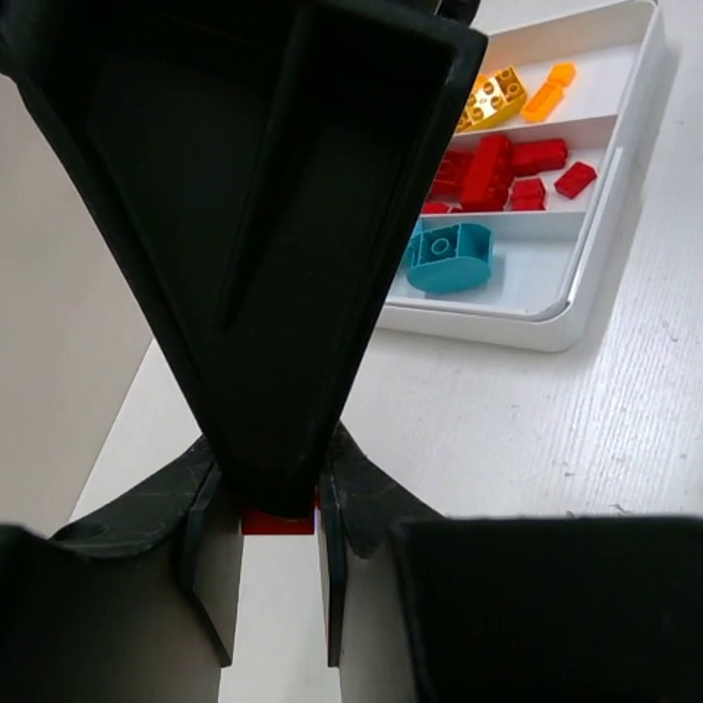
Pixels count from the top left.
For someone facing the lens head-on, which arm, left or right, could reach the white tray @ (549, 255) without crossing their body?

left

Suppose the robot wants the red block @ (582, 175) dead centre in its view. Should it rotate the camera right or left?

right

